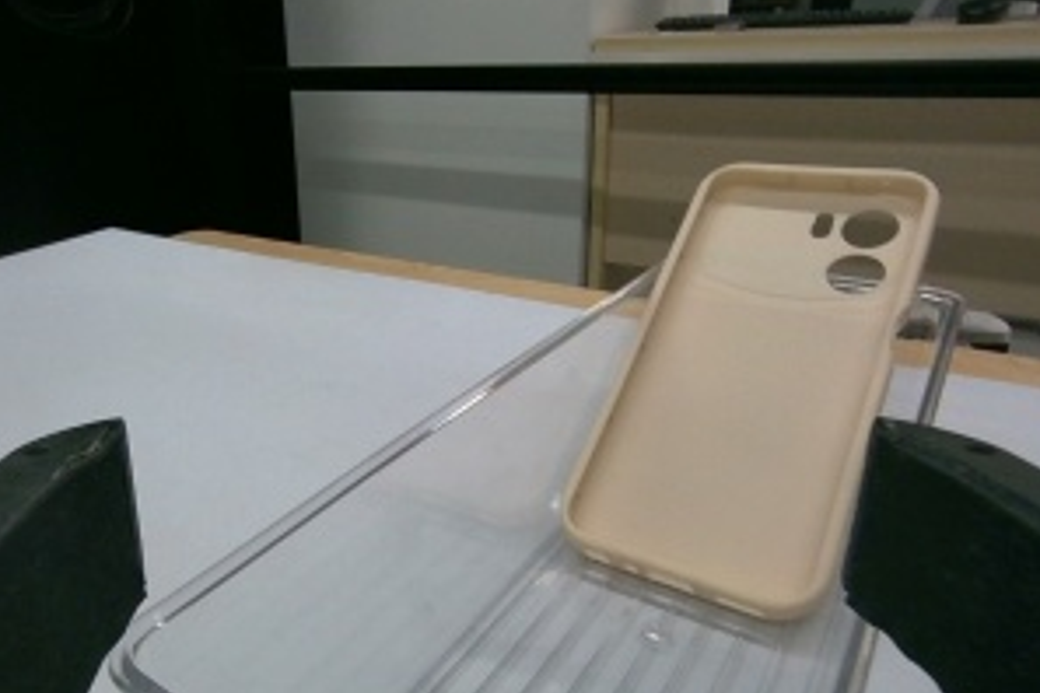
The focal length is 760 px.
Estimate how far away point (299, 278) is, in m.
0.54
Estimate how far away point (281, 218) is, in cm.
170.3
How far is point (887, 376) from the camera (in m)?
0.23
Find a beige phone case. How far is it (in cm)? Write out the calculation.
Location: (723, 460)
Opposite edges: (643, 331), (876, 408)
Size in the image = sqrt((876 - 643)**2 + (408 - 331)**2) = 245 px
True size ~ 7.8 cm
Depth = focal length * true size / size in the image = 760 * 7.8 / 245 = 24.2 cm
